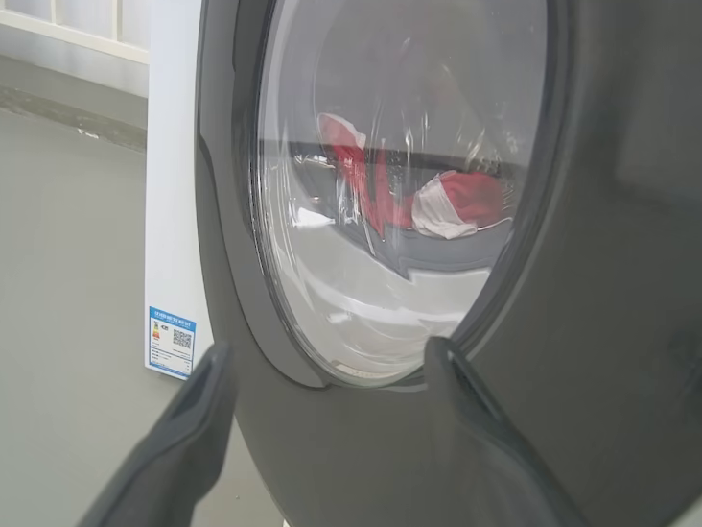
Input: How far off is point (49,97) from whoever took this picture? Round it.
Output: 126cm.
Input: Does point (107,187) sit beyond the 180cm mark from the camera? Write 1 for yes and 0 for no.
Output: 0
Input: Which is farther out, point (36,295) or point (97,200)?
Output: Point (97,200).
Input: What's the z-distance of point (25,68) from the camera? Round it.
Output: 137cm.
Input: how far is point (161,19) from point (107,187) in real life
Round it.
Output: 81cm.
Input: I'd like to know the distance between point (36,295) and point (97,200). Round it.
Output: 36cm.
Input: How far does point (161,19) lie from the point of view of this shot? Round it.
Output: 42cm.
